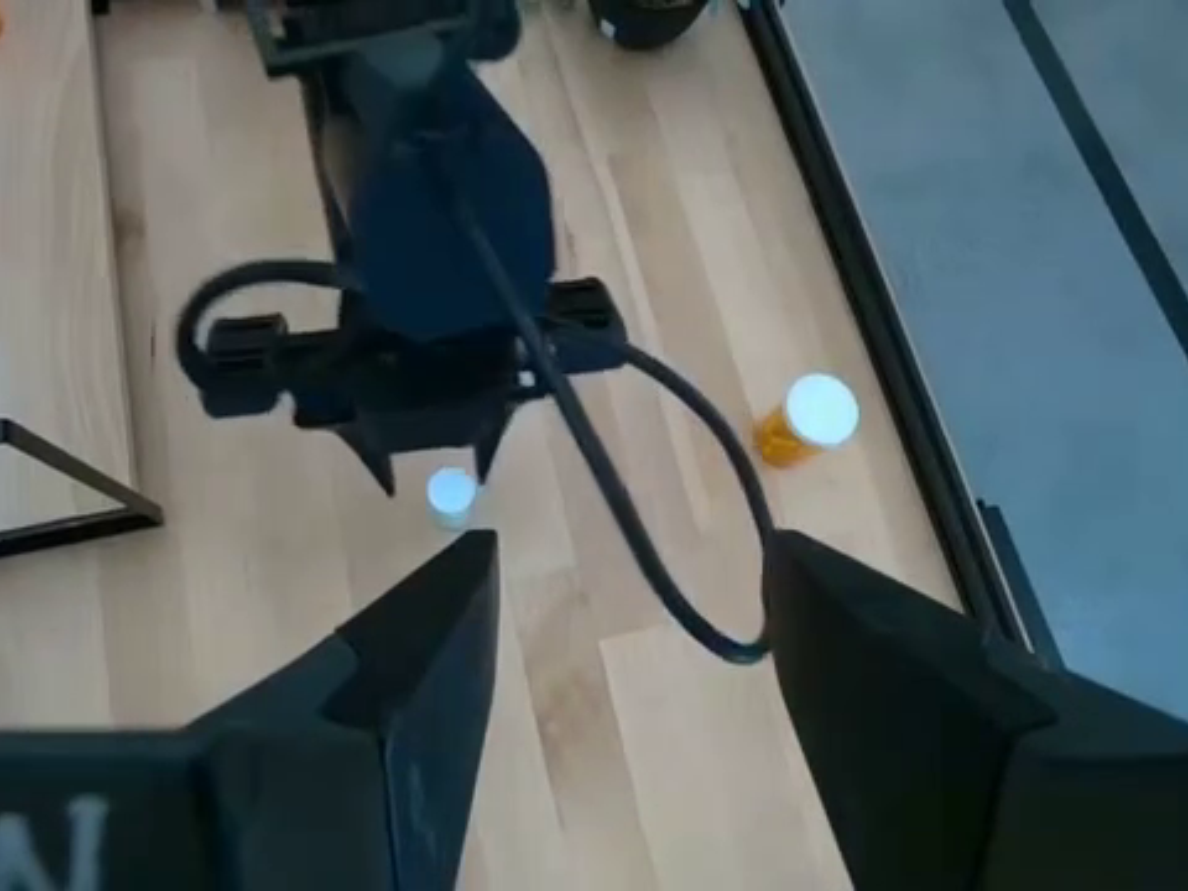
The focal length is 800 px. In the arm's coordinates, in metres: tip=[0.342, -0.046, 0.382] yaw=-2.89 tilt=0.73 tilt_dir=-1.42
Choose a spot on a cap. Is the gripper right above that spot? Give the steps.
Cap: at (822, 404)
Where the gripper would land: (499, 706)
Gap right in the image ≈ 0.189 m
Gap up in the image ≈ 0.174 m
Image right, in the arm's axes = (cos(yaw), sin(yaw)) = (cos(-2.89), sin(-2.89)) = (-0.969, -0.249)
Image up, in the arm's axes = (-sin(yaw), cos(yaw)) = (0.249, -0.969)
Move = gap right × image right + gap up × image up = 0.189 × (-0.969, -0.249) + 0.174 × (0.249, -0.969) = (-0.140, -0.216) m
New position = tip + move = (0.342, -0.046) + (-0.140, -0.216) = (0.202, -0.262) m
Length of the move = √((-0.140)² + (-0.216)²) = 0.257 m
Lined up (within 0.02 m)? 0.257 ≥ 0.02, so no
